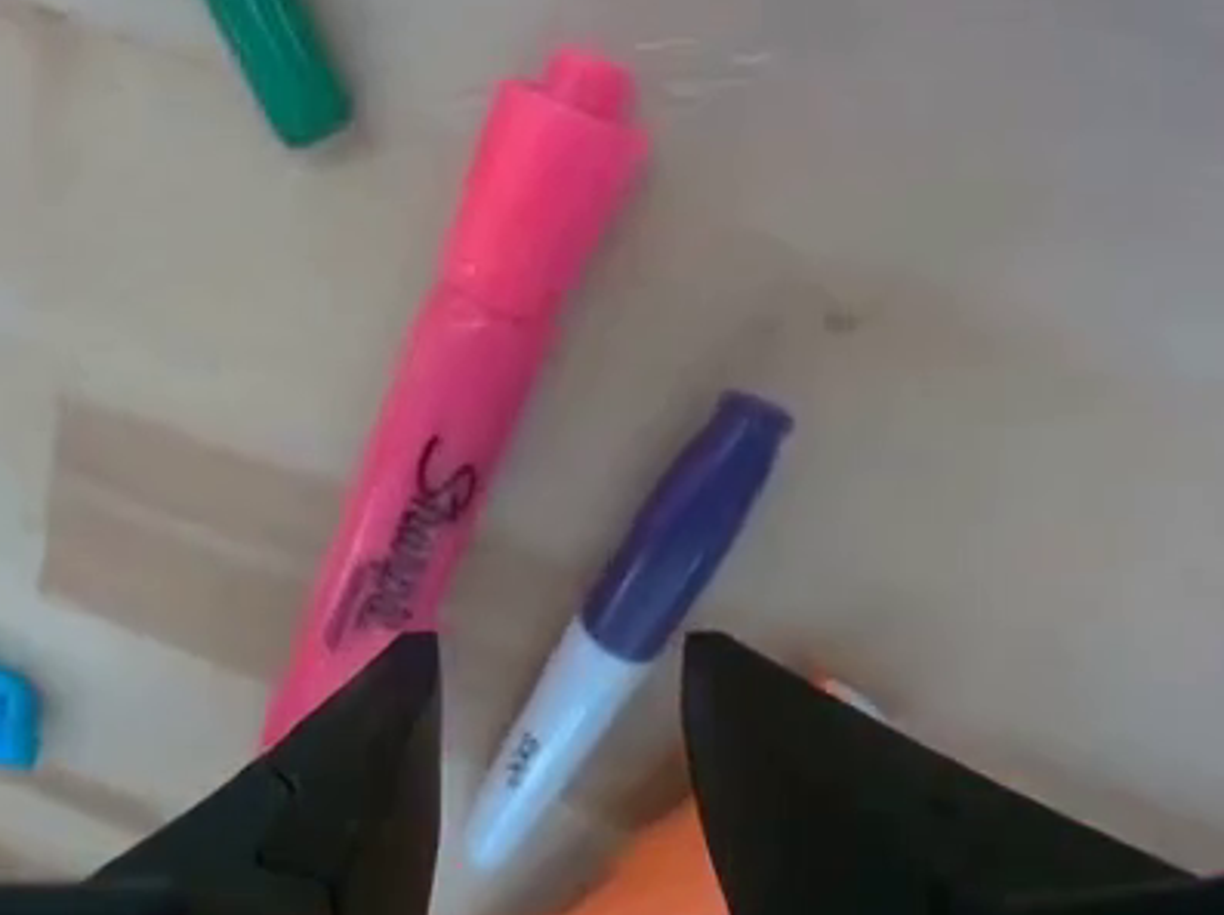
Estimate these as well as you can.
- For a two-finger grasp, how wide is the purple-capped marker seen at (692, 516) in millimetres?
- ~11 millimeters
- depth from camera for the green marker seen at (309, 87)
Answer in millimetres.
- ~116 millimeters
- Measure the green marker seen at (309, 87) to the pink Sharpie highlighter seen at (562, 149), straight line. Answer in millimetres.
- ~32 millimeters
